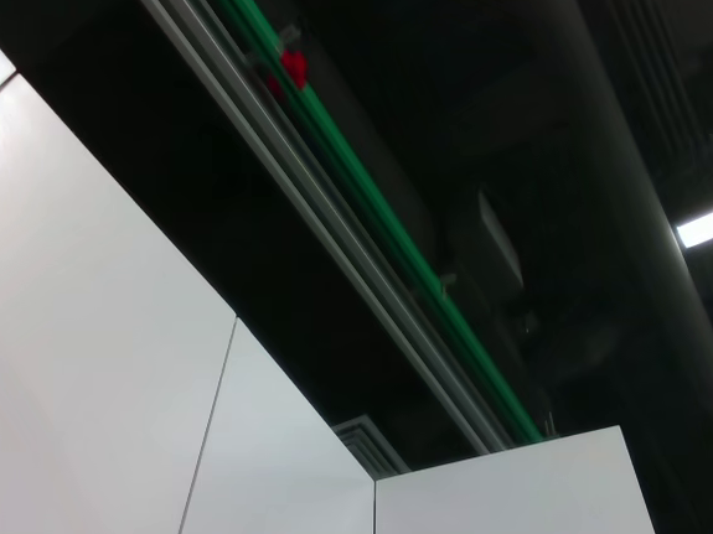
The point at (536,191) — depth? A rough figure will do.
It's 118 in away.
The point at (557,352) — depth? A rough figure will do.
It's 137 in away.
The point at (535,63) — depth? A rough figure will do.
It's 106 in away.
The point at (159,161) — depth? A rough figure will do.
It's 106 in away.
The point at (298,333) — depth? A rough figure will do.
It's 123 in away.
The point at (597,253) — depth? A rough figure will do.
It's 124 in away.
